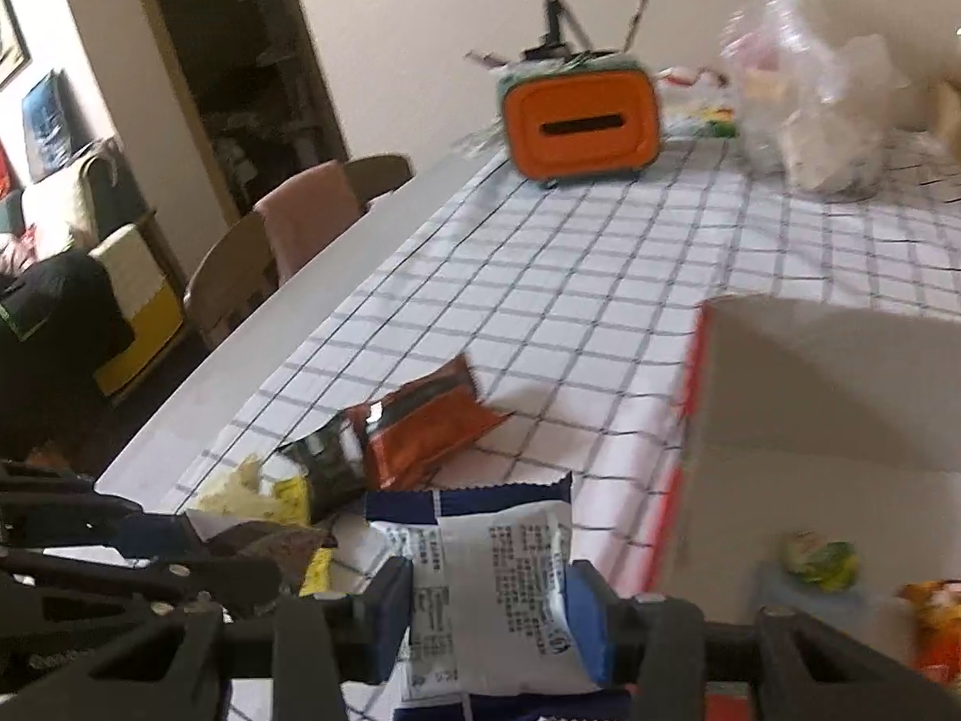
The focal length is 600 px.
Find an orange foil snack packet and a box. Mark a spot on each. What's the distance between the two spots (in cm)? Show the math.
Orange foil snack packet: pixel (408, 431), depth ~ 37.5 cm
Box: pixel (896, 434), depth ~ 30.0 cm
Difference across the image ~ 29.8 cm
Depth difference = 37.5 - 30.0 = 7.5 cm
Total distance = sqrt(difference across the image**2 + depth difference**2) = sqrt(29.8**2 + 7.5**2) = 30.7 cm
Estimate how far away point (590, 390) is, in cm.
42.4
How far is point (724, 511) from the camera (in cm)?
32.8
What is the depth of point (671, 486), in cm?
22.2
